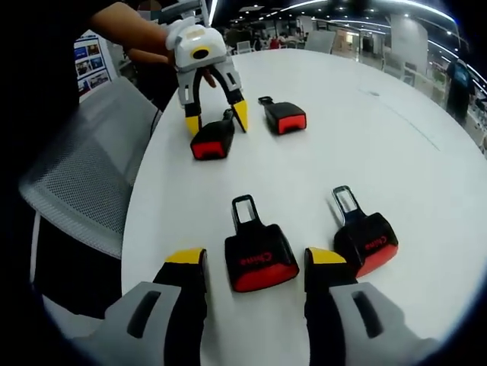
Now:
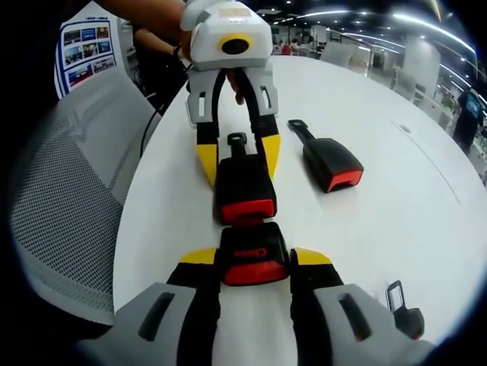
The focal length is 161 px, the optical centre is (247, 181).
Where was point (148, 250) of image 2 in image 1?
[154, 190]
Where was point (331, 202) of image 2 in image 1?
[283, 141]
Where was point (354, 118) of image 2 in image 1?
[320, 90]
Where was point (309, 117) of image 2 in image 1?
[277, 94]
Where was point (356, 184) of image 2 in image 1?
[305, 127]
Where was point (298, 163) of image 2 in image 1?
[263, 124]
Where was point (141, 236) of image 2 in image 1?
[150, 184]
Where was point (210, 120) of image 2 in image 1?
[192, 101]
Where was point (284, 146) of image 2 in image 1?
[253, 115]
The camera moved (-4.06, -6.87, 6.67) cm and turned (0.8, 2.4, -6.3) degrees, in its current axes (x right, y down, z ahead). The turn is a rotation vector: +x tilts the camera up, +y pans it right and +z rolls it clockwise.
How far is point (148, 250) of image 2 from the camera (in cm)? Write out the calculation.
Same point in image 1: (154, 190)
Lens distortion: too large to triangulate
Depth ≈ 12.9 cm
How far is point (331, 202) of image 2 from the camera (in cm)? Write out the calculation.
Same point in image 1: (283, 141)
Lens distortion: too large to triangulate
Depth ≈ 15.1 cm
